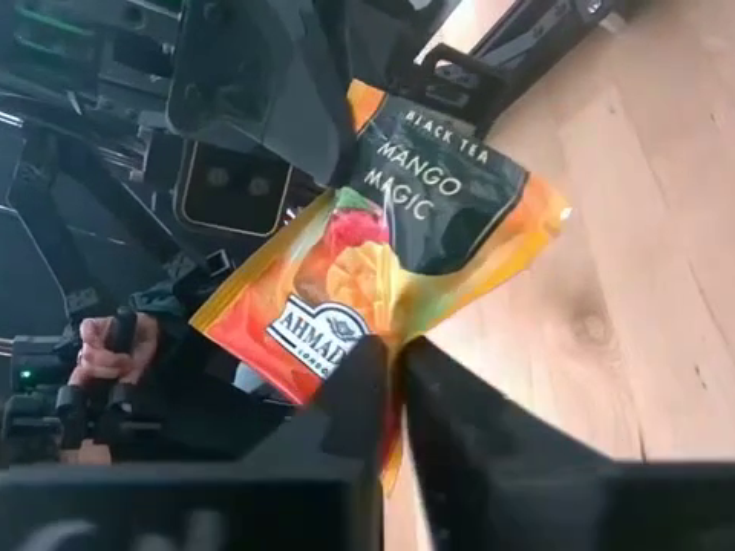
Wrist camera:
Q: how far is the spot at (714, 152) from the spot at (221, 55) in real life
A: Approx. 9.7 inches.
Q: dist the spot at (248, 37) to the spot at (457, 43)?
A: Approx. 16.1 inches.
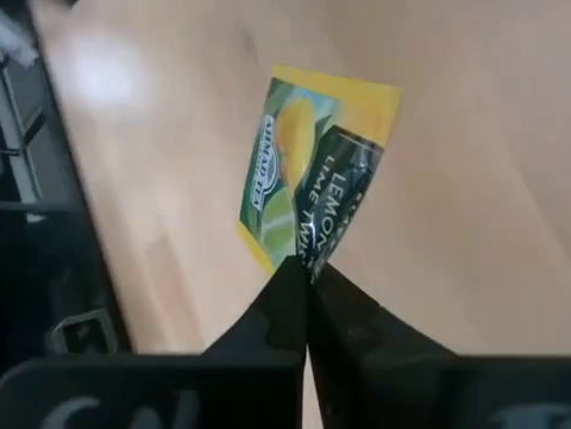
Q: how far is the spot at (167, 191) from the spot at (434, 184) in real life
A: Approx. 8.0 inches.
Q: dist the spot at (532, 241) to the spot at (70, 37)?
A: Approx. 16.9 inches.
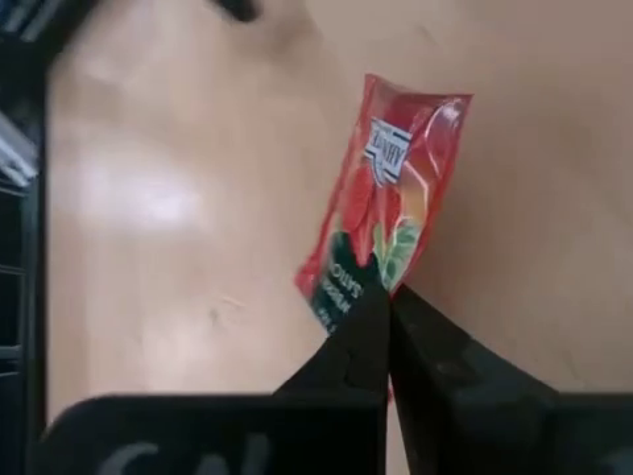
Q: how far is the spot at (592, 70) from the spot at (495, 350) in real life
A: Approx. 3.1 inches.
Q: dist the spot at (383, 136) to the spot at (594, 381)?
A: Approx. 3.0 inches.
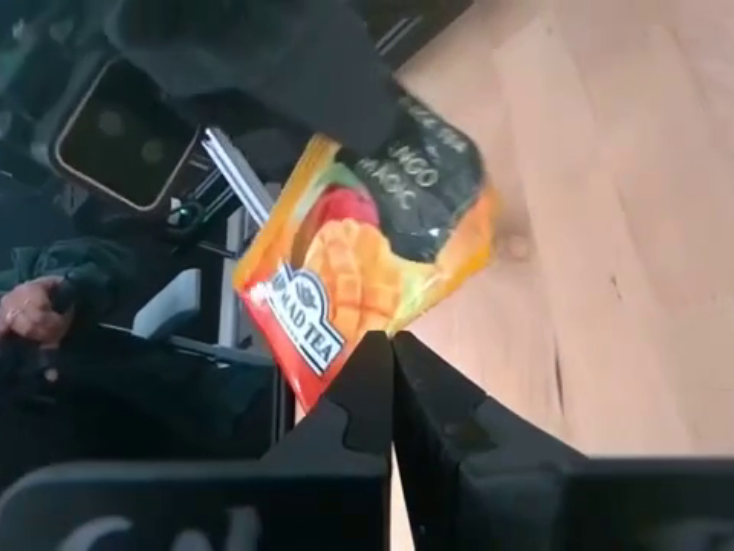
Q: how far is the spot at (724, 299) from the spot at (312, 351) in real life
A: Approx. 7.3 inches.
Q: dist the spot at (439, 39) to the spot at (483, 42)?
A: Approx. 2.0 inches.
